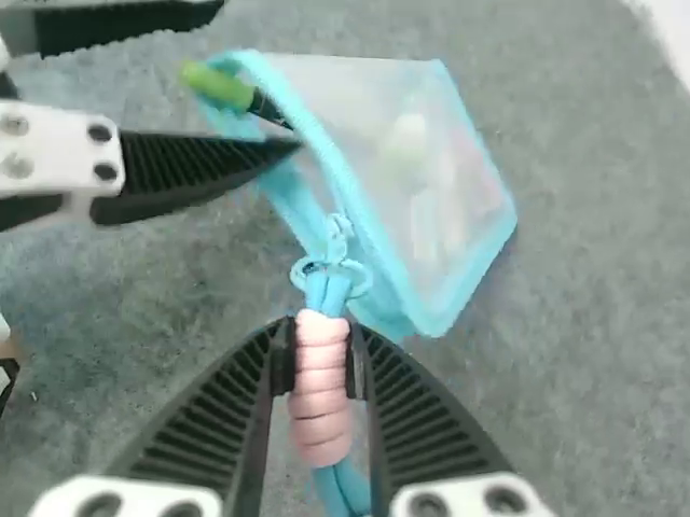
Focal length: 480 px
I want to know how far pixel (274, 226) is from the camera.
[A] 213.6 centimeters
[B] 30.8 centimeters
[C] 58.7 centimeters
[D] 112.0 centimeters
[B] 30.8 centimeters
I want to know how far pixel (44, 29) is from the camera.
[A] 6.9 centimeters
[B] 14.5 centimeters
[B] 14.5 centimeters
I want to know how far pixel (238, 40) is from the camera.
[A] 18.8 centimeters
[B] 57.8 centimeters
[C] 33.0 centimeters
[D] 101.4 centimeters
[C] 33.0 centimeters
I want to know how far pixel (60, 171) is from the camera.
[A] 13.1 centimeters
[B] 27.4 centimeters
[A] 13.1 centimeters
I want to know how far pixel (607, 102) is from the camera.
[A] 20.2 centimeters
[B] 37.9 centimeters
[B] 37.9 centimeters
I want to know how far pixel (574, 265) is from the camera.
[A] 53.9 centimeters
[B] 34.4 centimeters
[B] 34.4 centimeters
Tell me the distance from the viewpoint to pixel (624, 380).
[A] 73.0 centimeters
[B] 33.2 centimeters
[B] 33.2 centimeters
